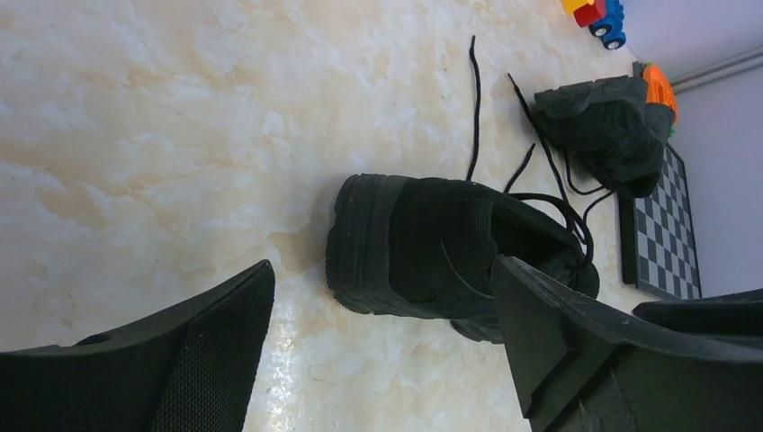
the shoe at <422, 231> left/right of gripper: right
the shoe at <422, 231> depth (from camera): 21.2 centimetres
